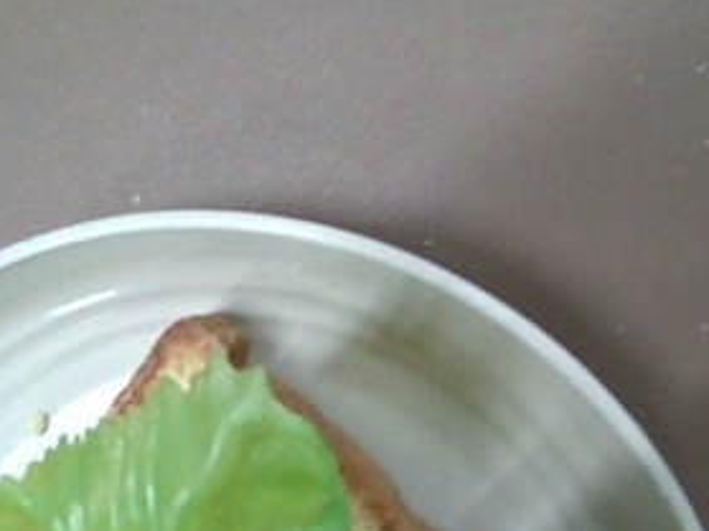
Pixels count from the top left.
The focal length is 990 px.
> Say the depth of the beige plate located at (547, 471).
It's 184 millimeters away.
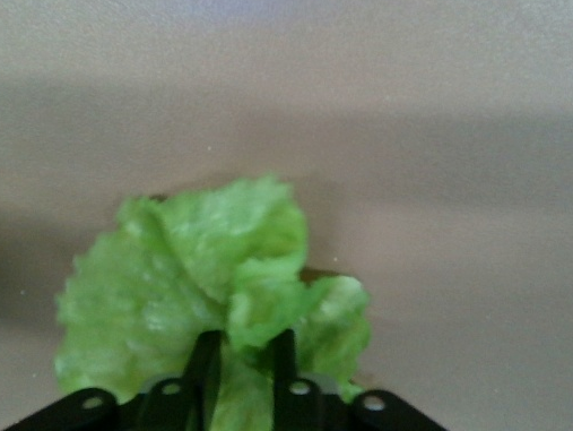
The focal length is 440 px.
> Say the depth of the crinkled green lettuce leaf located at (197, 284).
It's 140 millimeters away.
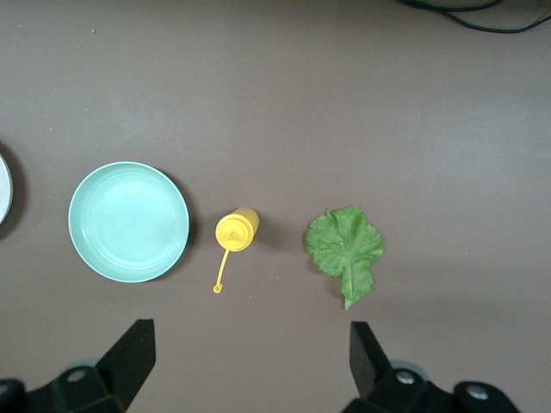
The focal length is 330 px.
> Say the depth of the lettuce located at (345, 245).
It's 551 millimeters away.
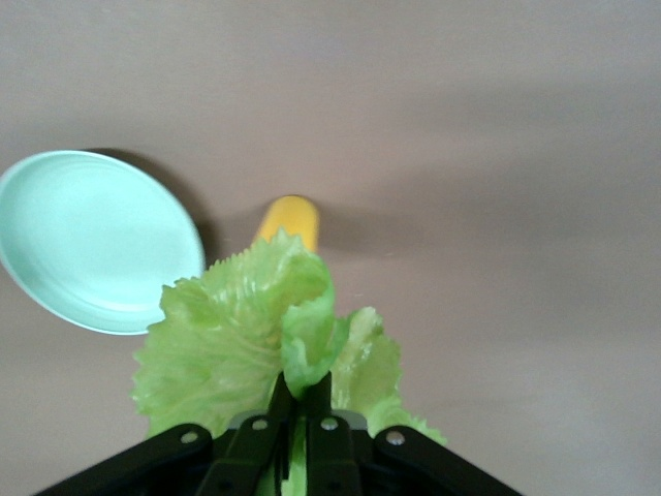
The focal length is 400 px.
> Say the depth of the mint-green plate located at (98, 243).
It's 401 millimeters away.
